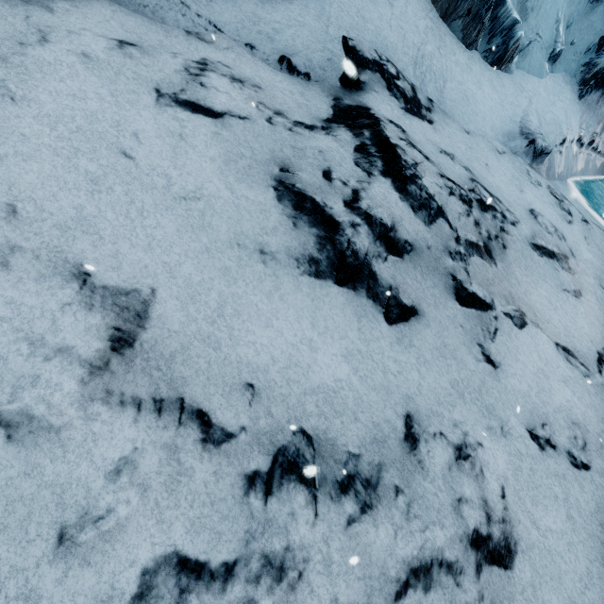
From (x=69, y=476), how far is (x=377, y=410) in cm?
275

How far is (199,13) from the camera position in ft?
18.5

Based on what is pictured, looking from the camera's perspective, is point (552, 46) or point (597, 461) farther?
point (552, 46)

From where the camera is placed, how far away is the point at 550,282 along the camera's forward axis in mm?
6262

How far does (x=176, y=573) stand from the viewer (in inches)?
78.8

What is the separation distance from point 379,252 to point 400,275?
45cm

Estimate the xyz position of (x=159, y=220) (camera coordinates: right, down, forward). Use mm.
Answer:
(-1628, -930, 3439)

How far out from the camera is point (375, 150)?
5336mm

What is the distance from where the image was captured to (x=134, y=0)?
17.0 feet

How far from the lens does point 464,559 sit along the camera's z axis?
288cm

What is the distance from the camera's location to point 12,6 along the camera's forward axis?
4.18 m

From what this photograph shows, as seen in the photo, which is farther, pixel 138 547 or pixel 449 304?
pixel 449 304

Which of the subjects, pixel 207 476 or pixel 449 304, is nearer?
pixel 207 476

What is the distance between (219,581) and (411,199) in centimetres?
529

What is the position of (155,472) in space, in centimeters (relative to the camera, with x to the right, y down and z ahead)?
(-109, 127, 225)

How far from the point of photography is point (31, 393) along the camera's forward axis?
220cm

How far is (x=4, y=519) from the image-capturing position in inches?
73.3

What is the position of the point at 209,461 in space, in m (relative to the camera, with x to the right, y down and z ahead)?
(-0.74, 1.28, 2.42)

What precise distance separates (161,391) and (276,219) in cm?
257

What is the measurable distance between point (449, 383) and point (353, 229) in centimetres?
245

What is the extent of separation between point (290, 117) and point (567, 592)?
7.24 m

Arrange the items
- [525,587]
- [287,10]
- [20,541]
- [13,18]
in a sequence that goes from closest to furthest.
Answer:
[20,541] → [525,587] → [13,18] → [287,10]

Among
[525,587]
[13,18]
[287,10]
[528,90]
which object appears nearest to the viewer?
[525,587]
